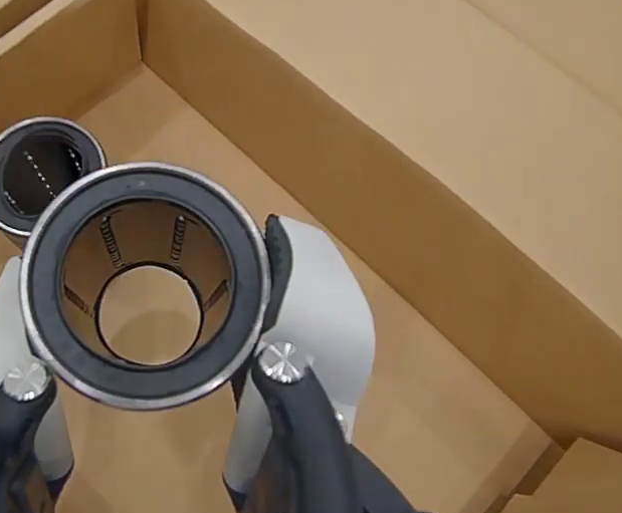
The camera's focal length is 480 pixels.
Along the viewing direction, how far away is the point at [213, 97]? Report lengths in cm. 24.8 centimetres
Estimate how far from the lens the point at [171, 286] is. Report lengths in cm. 23.0 centimetres
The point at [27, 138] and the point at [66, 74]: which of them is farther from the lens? the point at [66, 74]
